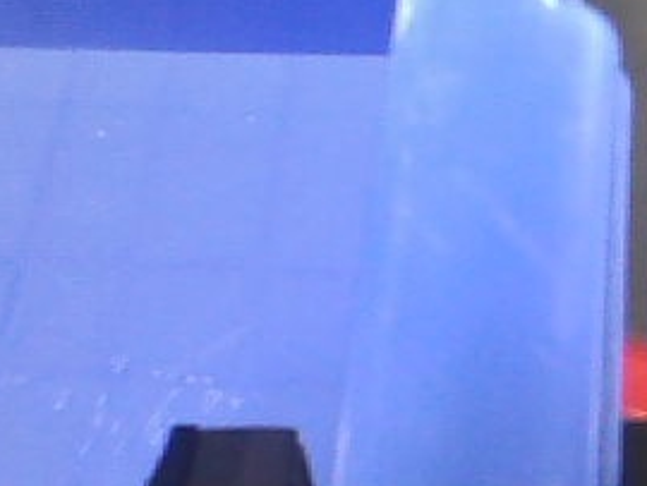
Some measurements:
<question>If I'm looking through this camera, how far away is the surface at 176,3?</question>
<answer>Approximately 30.0 cm.</answer>
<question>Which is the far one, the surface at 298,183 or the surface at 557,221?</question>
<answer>The surface at 298,183.</answer>
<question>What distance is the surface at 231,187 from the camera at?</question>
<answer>Approximately 30.4 cm.</answer>
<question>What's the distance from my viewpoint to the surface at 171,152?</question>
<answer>Approximately 31.1 cm.</answer>
